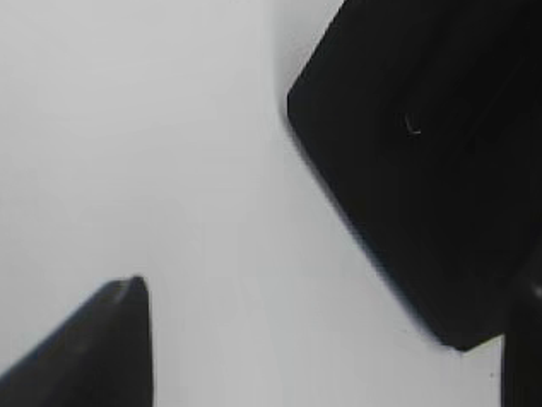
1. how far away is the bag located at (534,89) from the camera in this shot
Approximately 30.7 cm
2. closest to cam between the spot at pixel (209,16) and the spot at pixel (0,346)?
The spot at pixel (0,346)
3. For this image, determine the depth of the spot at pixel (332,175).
Approximately 41.4 cm
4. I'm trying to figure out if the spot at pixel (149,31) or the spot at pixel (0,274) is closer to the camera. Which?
The spot at pixel (0,274)
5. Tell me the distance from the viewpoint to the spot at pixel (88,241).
Approximately 40.5 cm
